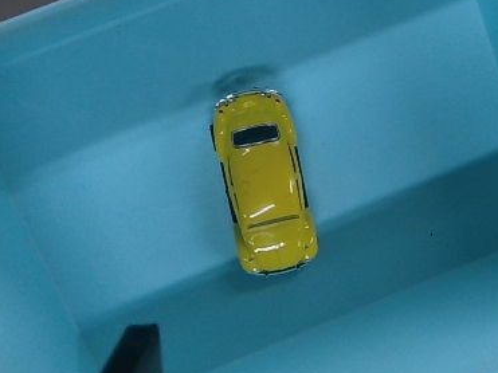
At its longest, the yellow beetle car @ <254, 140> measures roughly 4.2 inches.
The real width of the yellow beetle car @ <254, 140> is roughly 1.7 inches.
